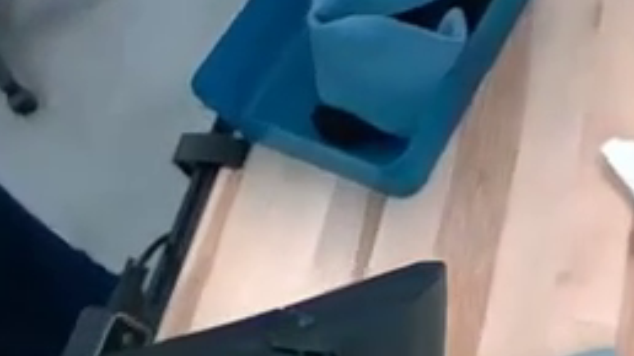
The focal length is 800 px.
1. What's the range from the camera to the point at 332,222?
roughly 60.1 centimetres
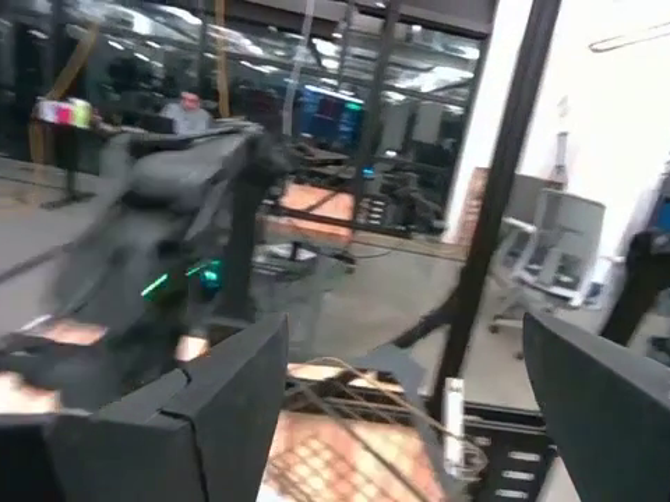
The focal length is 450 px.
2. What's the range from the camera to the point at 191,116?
roughly 472.3 centimetres
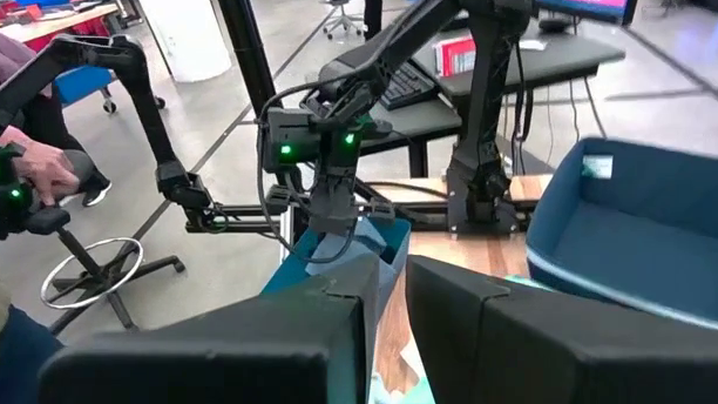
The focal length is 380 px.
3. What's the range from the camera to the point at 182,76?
roughly 444.1 centimetres
